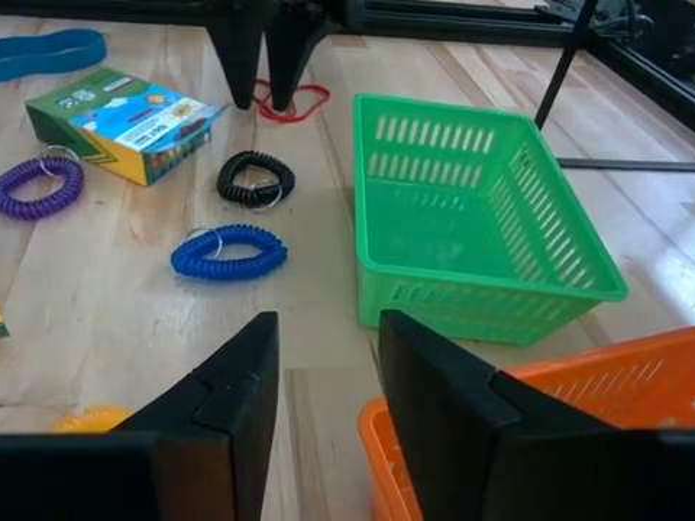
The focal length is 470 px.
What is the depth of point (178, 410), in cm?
6.3
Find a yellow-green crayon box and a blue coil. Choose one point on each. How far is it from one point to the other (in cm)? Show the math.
Yellow-green crayon box: at (131, 125), depth ≈ 29.7 cm
Blue coil: at (191, 265), depth ≈ 24.2 cm
Gap across the image ≈ 10.1 cm
Depth gap = 29.7 − 24.2 = 5.5 cm
Total distance = √(gap across the image² + depth gap²) = √(10.1² + 5.5²) = 11.5 cm
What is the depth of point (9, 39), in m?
0.40
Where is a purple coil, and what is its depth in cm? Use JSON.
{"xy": [28, 210], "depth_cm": 26.4}
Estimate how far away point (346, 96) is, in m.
0.41
